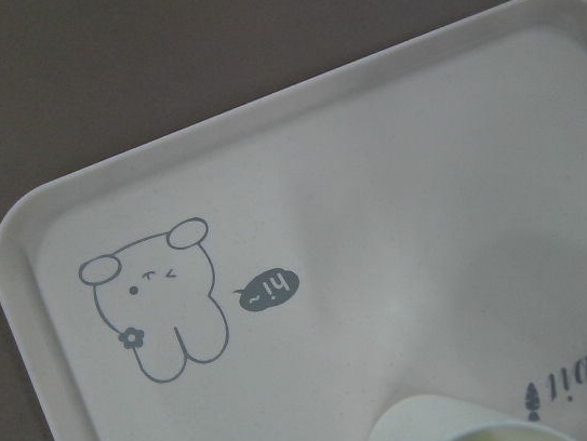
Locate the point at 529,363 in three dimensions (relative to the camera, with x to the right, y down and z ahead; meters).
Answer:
(0.110, 0.067, 0.231)

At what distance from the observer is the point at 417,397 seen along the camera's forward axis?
22.2 cm

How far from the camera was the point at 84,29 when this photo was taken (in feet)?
0.789

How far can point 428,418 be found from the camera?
0.183 metres

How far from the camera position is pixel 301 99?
0.236 meters

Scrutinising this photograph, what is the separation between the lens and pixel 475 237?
0.236 metres

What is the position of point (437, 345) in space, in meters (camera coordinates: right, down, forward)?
(0.067, 0.058, 0.230)

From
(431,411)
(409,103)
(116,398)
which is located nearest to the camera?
(431,411)

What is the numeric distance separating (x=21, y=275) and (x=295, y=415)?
135mm

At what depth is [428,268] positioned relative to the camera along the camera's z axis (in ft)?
0.767

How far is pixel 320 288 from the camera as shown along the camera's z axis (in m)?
0.230

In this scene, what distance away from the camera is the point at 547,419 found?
0.228 metres

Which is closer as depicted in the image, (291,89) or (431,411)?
(431,411)

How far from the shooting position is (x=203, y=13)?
0.244 meters

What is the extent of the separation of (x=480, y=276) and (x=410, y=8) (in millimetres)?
136

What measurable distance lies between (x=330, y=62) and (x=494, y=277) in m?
0.129

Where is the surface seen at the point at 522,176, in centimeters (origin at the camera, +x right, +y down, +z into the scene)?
(11.1, -2.1, 24.1)

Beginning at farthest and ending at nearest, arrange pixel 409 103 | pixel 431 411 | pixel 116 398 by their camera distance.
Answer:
pixel 409 103 → pixel 116 398 → pixel 431 411

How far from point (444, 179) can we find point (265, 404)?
0.133 metres

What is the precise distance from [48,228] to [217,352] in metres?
0.093

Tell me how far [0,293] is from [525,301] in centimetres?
23.3
